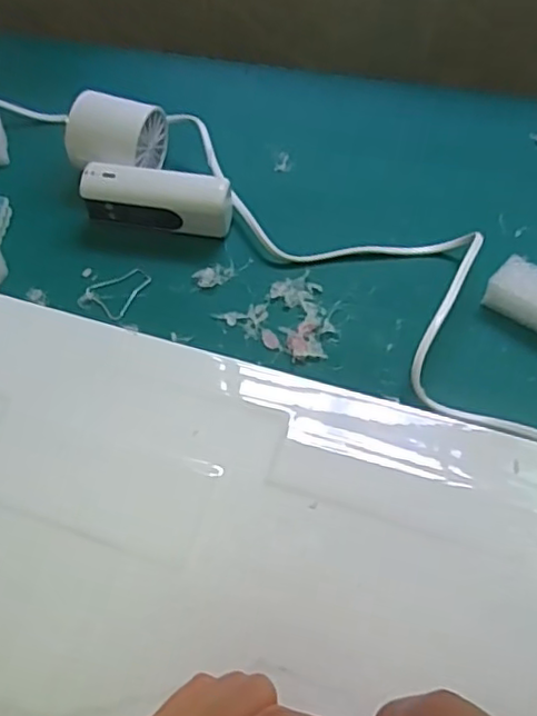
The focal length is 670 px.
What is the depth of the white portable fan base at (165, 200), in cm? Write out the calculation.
Edge pixels: (78, 189), (232, 210)
Physical size ≈ 10.3 cm
Size in the image = sqrt((232 - 78)^2 + (210 - 189)^2) = 155 px
Distance from the camera = focal length * physical size / size in the image = 670 * 10.3 / 155 = 44.5 cm
